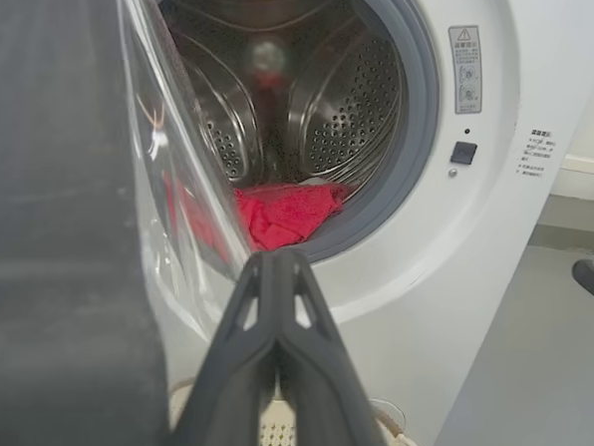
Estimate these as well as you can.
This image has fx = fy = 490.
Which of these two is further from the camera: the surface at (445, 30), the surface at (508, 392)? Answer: the surface at (508, 392)
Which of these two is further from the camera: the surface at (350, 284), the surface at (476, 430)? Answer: the surface at (476, 430)
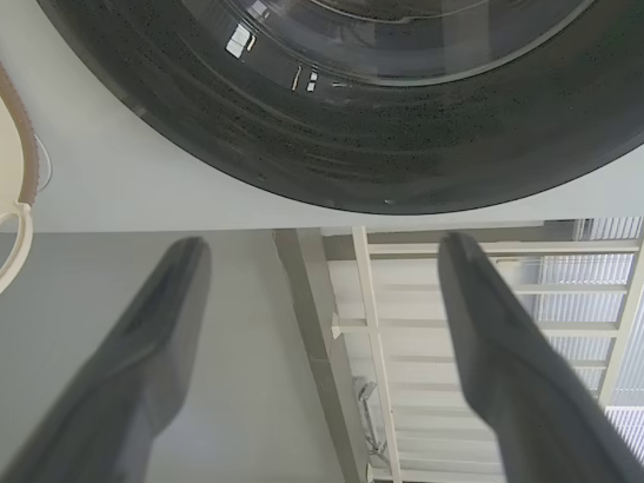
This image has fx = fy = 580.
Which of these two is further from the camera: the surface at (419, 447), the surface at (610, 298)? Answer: the surface at (419, 447)
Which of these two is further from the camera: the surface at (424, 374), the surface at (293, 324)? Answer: the surface at (424, 374)
